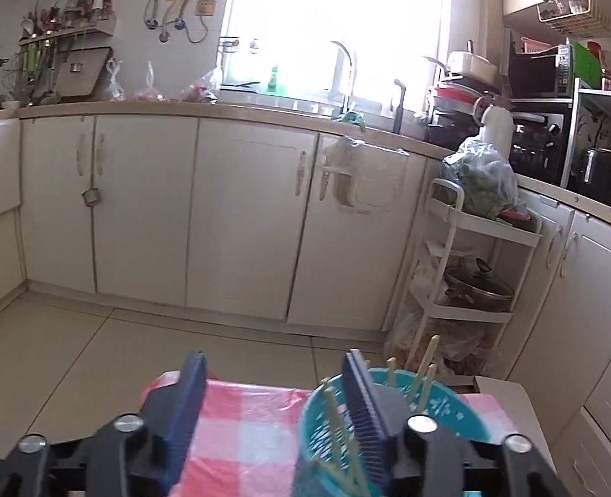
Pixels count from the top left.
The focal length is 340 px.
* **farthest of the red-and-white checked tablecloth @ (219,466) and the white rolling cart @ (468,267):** white rolling cart
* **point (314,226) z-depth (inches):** 43.3
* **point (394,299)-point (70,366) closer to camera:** point (70,366)
